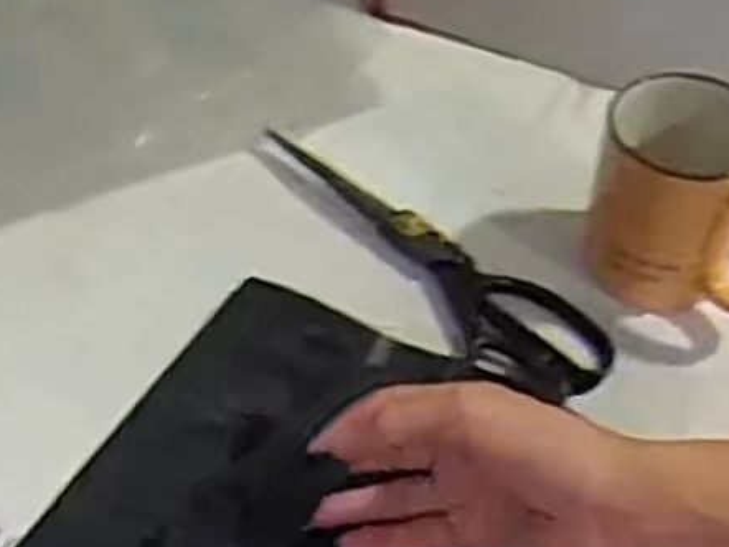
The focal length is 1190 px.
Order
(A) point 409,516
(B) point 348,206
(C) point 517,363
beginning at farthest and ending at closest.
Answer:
(B) point 348,206 → (C) point 517,363 → (A) point 409,516

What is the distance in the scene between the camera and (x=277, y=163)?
0.70m

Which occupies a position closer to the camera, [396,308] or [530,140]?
[396,308]

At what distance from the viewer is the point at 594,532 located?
45.4 cm

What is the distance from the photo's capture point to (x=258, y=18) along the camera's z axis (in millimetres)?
748

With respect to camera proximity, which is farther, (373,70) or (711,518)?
(373,70)

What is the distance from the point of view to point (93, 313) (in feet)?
2.02

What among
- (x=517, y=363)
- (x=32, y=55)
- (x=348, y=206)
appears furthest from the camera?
(x=32, y=55)

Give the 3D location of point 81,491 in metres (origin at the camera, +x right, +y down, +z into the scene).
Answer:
(-0.130, 0.100, 0.539)

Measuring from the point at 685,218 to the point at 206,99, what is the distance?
28.6cm

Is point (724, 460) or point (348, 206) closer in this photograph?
point (724, 460)

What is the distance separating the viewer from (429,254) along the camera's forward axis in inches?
25.11

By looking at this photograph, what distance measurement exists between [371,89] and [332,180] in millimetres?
74

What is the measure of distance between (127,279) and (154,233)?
31mm

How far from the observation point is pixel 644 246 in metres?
0.59

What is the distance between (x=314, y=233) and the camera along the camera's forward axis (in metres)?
0.66

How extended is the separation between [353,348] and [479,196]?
173mm

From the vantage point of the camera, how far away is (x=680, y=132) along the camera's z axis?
24.67 inches

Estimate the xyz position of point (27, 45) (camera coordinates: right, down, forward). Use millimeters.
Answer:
(-228, -155, 808)

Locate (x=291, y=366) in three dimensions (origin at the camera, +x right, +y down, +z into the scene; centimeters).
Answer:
(-3.5, 4.5, 57.4)

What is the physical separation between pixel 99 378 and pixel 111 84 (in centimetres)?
25.9

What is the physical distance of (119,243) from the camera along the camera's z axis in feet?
2.10

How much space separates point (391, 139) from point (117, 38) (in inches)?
8.65
